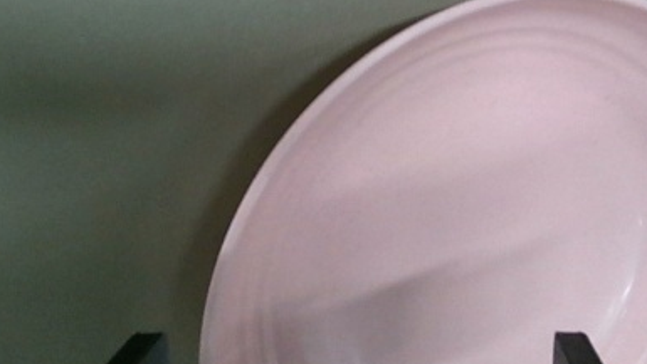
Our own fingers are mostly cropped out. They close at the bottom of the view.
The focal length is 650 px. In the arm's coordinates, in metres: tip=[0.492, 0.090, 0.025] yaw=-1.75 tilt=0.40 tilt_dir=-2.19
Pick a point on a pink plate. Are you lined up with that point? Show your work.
Pink plate: pixel (541, 165)
Spot straight below the gripper: (330, 287)
Offset right in the picture ≈ 0.072 m
Offset up in the picture ≈ 0.027 m
Picture right, in the arm's axes = (cos(yaw), sin(yaw)) = (cos(-1.75), sin(-1.75)) = (-0.178, -0.984)
Picture up, in the arm's axes = (-sin(yaw), cos(yaw)) = (0.984, -0.178)
Move = offset right × picture right + offset up × picture up = 0.072 × (-0.178, -0.984) + 0.027 × (0.984, -0.178) = (0.014, -0.076) m
Goal = tip + move = (0.492, 0.090) + (0.014, -0.076) = (0.506, 0.014) m
Distance to move = √(0.014² + (-0.076)²) = 0.077 m
Lined up (within 0.02 m)? 0.077 ≥ 0.02, so no
